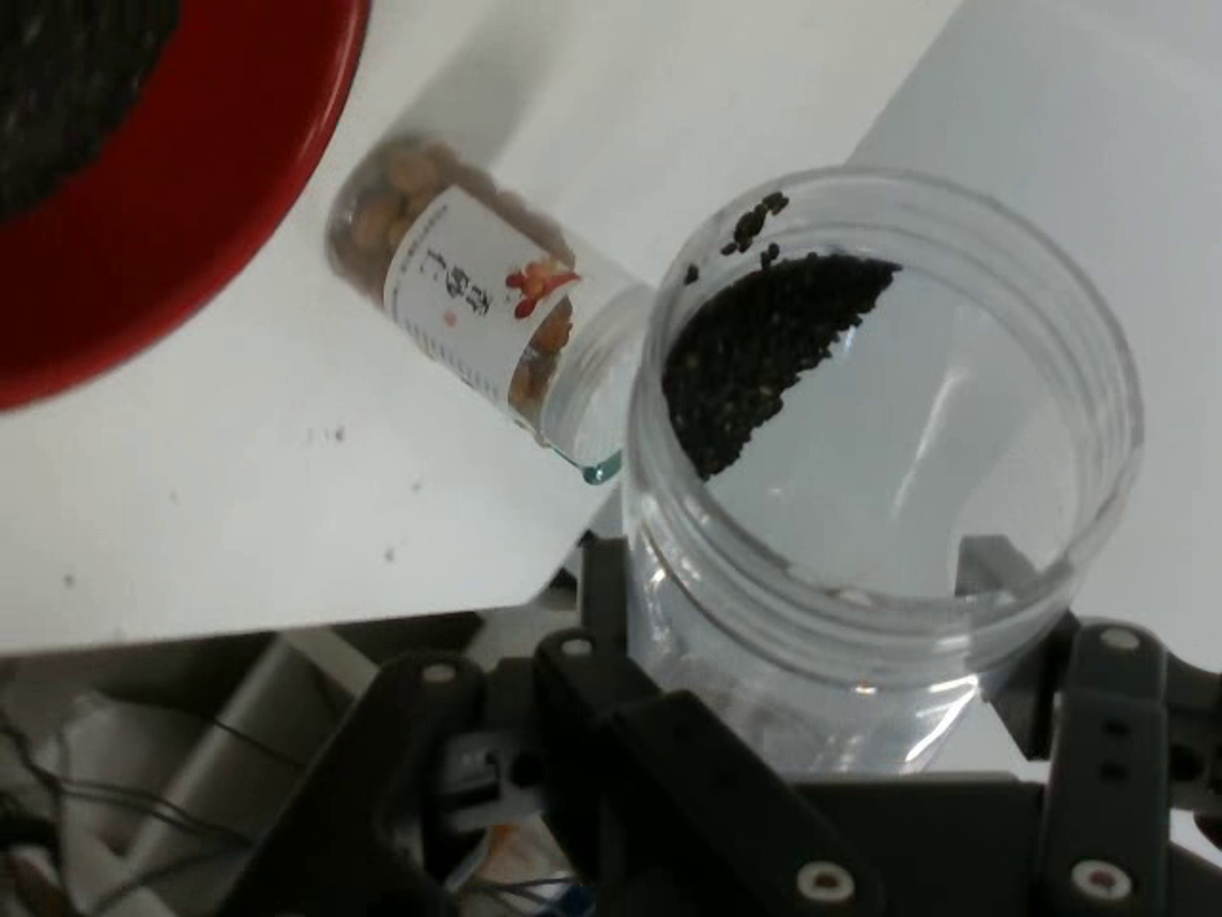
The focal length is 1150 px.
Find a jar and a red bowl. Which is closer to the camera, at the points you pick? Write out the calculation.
Jar: at (493, 287), depth ≈ 37.8 cm
Red bowl: at (193, 182), depth ≈ 28.0 cm
Comparison: 28.0 < 37.8
Answer: red bowl
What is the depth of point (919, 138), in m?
1.124
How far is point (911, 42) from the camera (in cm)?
79.1
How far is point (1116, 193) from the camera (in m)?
1.053
